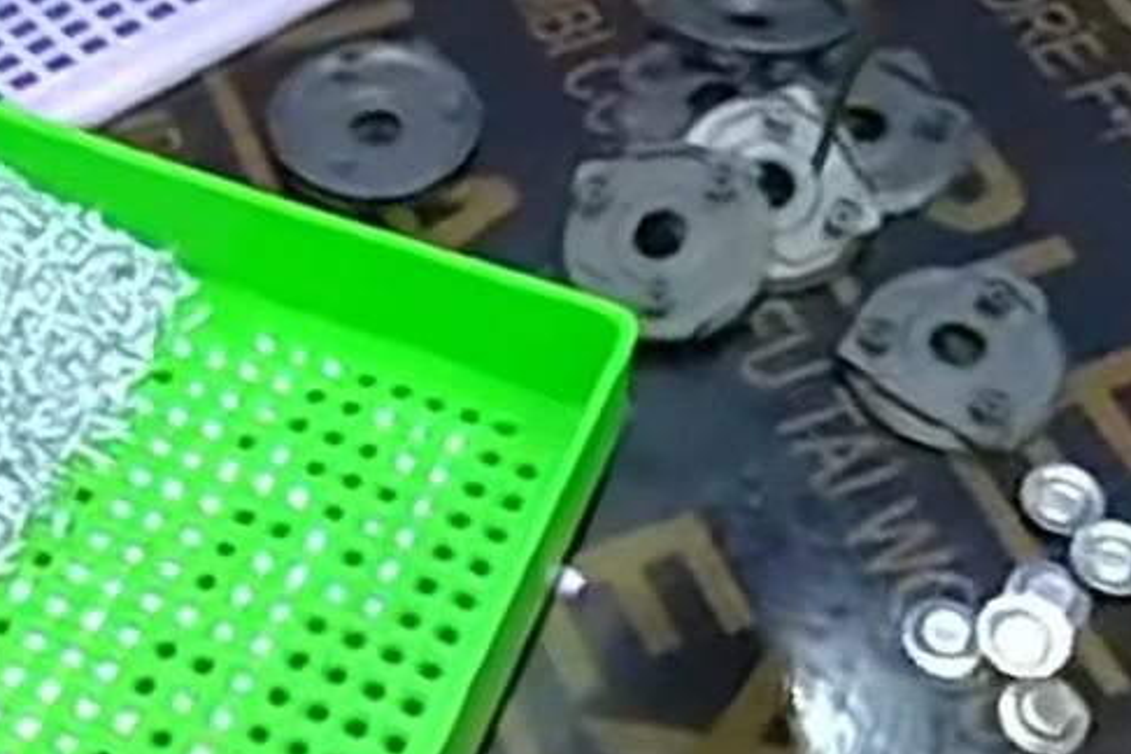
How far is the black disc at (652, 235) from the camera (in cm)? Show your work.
Opposite edges: (560, 247), (773, 247)
Physical size ≈ 4.2 cm
Size in pixels = 773 - 560 = 213 px
Focal length ≈ 1870 px
Distance from the camera = focal length × physical size / size in pixels = 1870 × 4.2 / 213 = 36.9 cm
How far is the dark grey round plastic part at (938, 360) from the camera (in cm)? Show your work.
Opposite edges: (837, 359), (1064, 359)
Physical size ≈ 4.4 cm
Size in pixels = 1064 - 837 = 227 px
Distance from the camera = focal length × physical size / size in pixels = 1870 × 4.4 / 227 = 36.2 cm
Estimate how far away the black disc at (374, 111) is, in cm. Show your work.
Opposite edges: (265, 122), (484, 122)
Physical size ≈ 4.6 cm
Size in pixels = 484 - 265 = 219 px
Distance from the camera = focal length × physical size / size in pixels = 1870 × 4.6 / 219 = 39.3 cm
